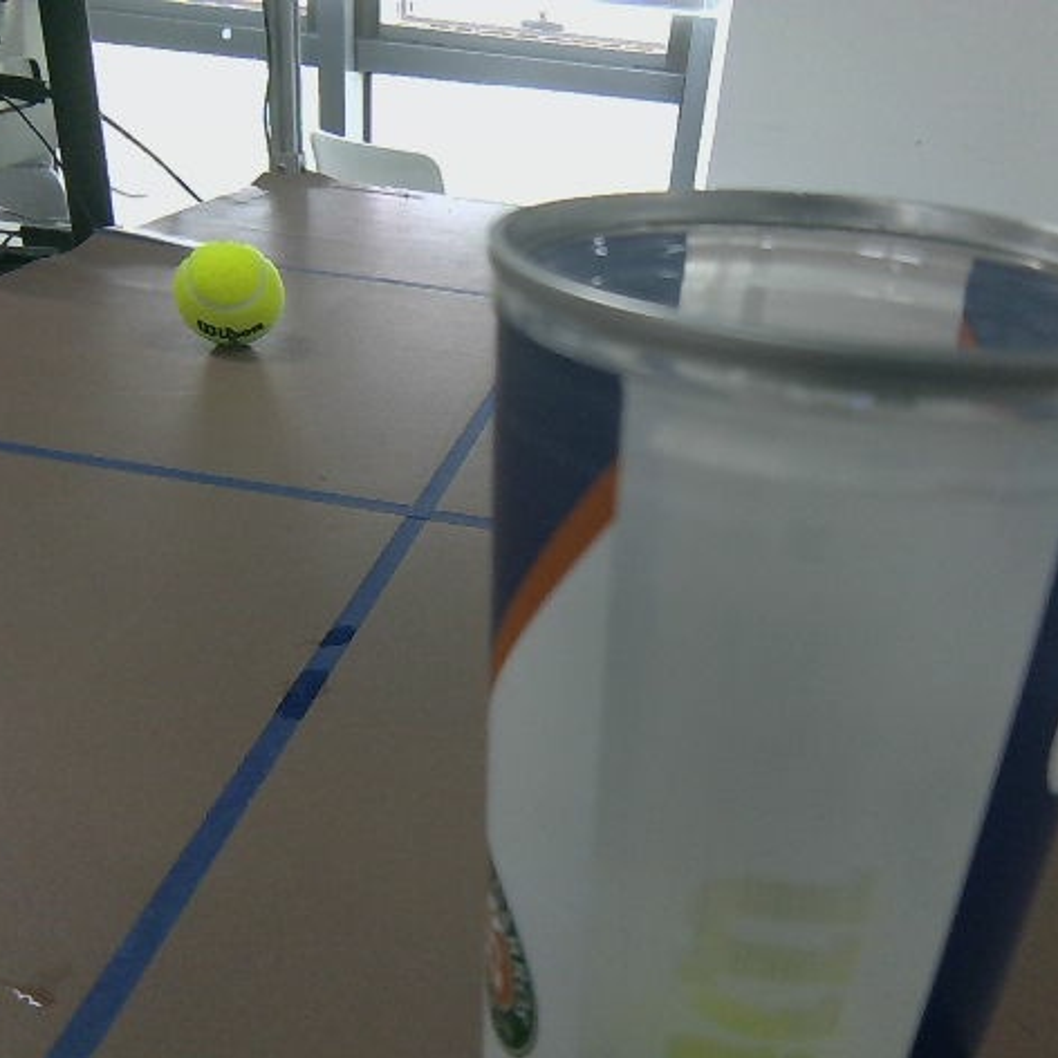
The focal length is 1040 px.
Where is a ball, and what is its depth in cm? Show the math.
Pixel: (227, 285)
Edge pixels: (173, 293), (283, 293)
Span in the image = 283 - 173 = 110 px
Real span ≈ 6.8 cm
Depth = focal length × real span / span in the image = 1040 × 6.8 / 110 = 64.3 cm
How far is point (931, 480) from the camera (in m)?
0.12
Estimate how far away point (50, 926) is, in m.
0.28
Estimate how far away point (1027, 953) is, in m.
0.30
